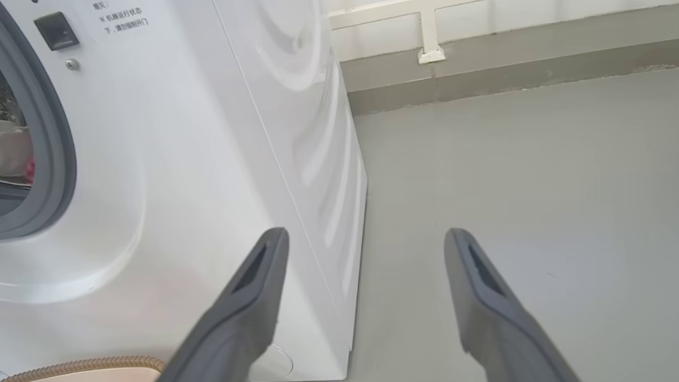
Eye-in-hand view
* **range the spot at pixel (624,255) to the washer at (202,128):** 53.8cm
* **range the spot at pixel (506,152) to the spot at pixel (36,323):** 73.9cm
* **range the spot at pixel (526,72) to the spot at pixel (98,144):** 85.3cm
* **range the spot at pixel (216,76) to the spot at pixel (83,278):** 28.2cm
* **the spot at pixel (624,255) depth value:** 50.1cm
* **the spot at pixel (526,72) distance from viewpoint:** 85.5cm
